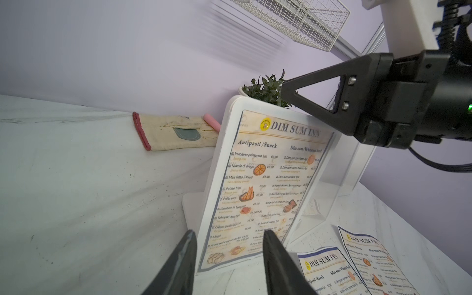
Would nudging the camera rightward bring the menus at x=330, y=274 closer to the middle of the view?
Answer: yes
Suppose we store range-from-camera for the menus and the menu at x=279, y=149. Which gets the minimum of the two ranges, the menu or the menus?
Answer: the menu
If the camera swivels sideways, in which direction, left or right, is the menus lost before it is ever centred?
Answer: left
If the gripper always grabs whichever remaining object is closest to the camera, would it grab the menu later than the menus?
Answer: no
